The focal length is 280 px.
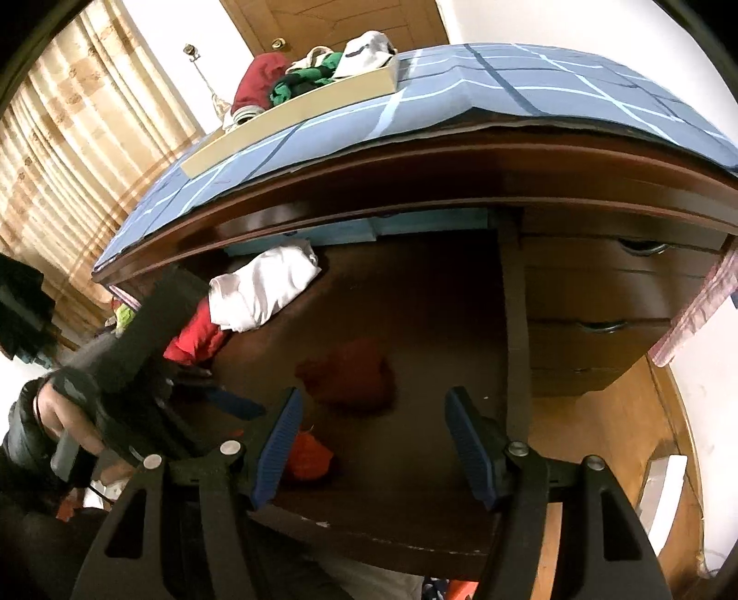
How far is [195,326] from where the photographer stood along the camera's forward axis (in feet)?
0.96

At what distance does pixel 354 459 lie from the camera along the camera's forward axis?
192mm

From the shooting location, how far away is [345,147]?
14.5 cm

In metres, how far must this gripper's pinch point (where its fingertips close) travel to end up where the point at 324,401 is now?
0.11

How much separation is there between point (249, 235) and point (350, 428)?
183 mm

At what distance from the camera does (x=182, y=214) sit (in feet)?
0.68

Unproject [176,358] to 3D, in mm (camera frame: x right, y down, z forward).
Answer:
(-235, 48, 280)

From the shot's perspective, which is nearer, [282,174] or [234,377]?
[282,174]

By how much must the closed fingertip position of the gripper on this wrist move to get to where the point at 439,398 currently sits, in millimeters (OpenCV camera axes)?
(48, 21, 68)

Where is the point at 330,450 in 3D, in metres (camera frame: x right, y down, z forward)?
(-0.032, 0.101, 0.200)

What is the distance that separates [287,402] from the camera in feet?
0.32

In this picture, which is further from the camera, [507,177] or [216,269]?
[216,269]

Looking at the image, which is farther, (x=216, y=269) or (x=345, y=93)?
(x=216, y=269)

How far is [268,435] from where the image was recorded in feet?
0.26

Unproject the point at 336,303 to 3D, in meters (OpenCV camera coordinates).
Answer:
(-0.036, -0.016, 0.286)

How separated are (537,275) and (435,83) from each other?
20.2 cm

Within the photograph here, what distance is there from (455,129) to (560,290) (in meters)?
0.21

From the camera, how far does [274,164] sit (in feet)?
0.56

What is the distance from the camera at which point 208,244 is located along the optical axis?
0.798ft

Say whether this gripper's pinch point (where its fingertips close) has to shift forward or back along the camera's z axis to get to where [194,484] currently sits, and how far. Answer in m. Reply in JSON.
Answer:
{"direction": "back", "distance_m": 0.072}

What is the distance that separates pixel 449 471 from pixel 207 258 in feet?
1.33

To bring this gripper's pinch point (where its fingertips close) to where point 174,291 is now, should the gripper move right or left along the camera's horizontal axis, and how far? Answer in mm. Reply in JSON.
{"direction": "left", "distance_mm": 92}

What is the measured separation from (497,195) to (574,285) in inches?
6.18

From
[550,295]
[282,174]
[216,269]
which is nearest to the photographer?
[282,174]

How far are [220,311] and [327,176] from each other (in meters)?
0.20

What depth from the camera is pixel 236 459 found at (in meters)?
0.07

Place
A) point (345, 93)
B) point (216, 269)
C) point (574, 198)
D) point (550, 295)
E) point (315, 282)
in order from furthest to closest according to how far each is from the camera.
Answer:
1. point (216, 269)
2. point (315, 282)
3. point (550, 295)
4. point (345, 93)
5. point (574, 198)
